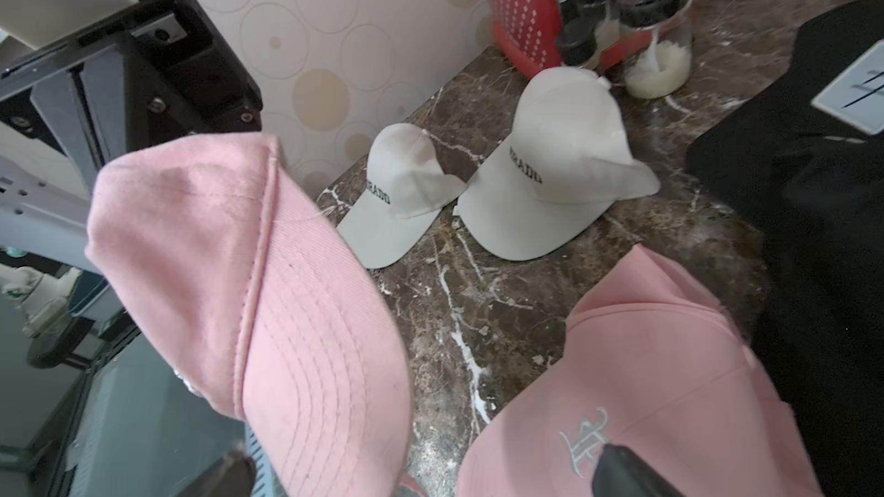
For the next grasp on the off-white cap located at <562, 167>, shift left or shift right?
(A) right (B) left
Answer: A
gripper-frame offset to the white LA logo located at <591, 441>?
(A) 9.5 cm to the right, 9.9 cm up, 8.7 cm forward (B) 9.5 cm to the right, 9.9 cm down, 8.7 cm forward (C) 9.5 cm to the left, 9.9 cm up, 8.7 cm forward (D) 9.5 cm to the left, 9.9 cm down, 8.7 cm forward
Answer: B
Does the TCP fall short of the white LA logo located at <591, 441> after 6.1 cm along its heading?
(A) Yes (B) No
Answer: A
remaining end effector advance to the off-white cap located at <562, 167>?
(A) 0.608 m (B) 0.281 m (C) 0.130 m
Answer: B
